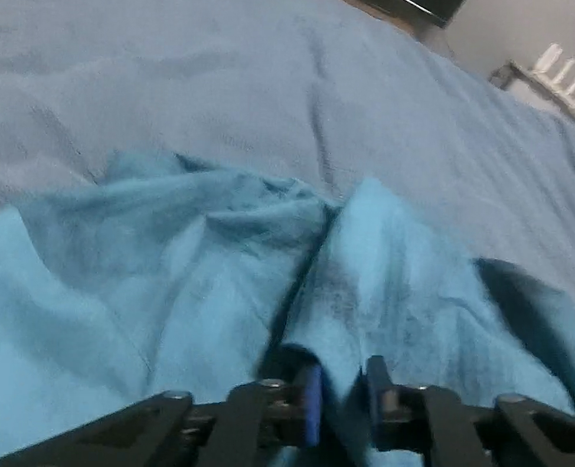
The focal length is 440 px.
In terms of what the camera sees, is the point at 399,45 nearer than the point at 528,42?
Yes

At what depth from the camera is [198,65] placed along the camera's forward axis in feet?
1.377

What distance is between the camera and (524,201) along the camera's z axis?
57.5cm

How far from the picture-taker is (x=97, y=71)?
13.36 inches

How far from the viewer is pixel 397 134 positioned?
0.511 metres

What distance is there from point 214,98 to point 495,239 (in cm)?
32.6

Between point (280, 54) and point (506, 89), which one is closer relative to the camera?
point (280, 54)

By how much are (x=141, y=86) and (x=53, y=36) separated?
0.115 meters

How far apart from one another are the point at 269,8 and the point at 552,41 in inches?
62.95

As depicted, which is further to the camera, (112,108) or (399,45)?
(399,45)

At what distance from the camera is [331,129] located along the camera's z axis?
0.447 metres

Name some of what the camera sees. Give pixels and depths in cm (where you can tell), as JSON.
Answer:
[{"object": "large teal garment", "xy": [110, 291]}, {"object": "blue bedspread", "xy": [98, 43], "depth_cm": 37.1}, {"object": "white router", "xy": [548, 59], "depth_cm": 164.0}]

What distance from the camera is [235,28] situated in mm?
529

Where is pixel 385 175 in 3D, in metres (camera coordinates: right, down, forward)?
(0.097, -0.059, 0.435)

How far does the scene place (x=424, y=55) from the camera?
2.746 ft

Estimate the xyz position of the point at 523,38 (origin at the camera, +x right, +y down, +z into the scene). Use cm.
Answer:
(100.4, -88.6, 162.2)

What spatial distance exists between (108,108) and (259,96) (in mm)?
161

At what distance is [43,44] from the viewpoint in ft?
1.094
